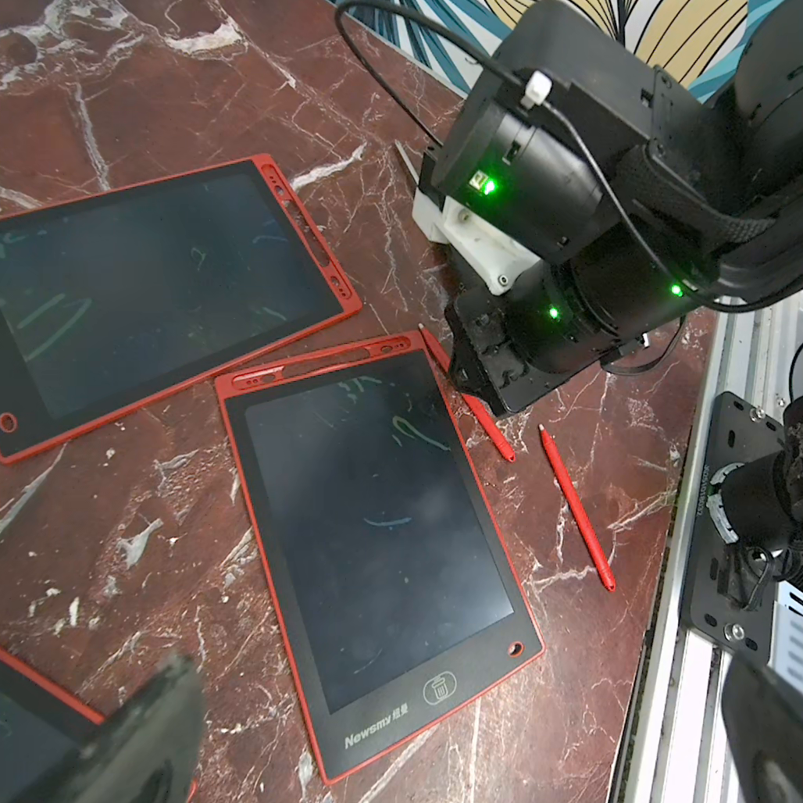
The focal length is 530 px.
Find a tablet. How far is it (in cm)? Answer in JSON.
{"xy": [95, 299], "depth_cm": 32.5}
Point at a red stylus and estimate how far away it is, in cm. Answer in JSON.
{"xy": [549, 446], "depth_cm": 39.4}
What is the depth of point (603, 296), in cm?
22.8
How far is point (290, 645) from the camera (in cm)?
28.7
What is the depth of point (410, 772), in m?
0.286
